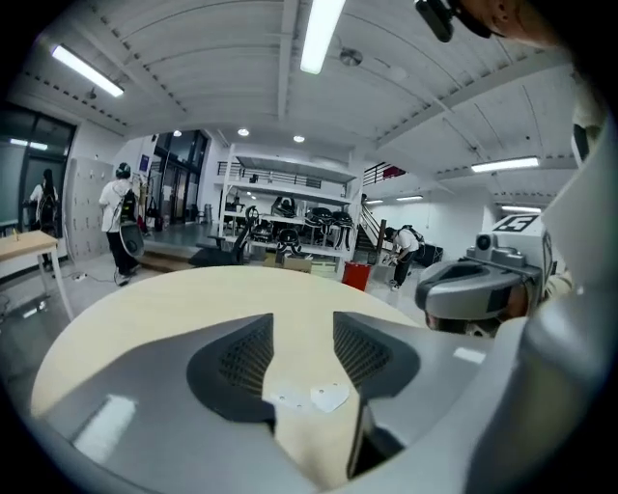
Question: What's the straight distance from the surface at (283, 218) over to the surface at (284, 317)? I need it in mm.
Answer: It's about 1706 mm.

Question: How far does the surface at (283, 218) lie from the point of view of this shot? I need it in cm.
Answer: Maybe 199.7 cm.

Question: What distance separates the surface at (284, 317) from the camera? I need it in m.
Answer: I'd say 0.417 m.

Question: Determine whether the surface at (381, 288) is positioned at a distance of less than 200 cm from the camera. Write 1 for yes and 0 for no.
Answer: 0

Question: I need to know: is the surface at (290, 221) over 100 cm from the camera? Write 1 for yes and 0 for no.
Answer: 1

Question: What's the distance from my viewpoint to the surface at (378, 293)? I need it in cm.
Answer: Its depth is about 256.5 cm.

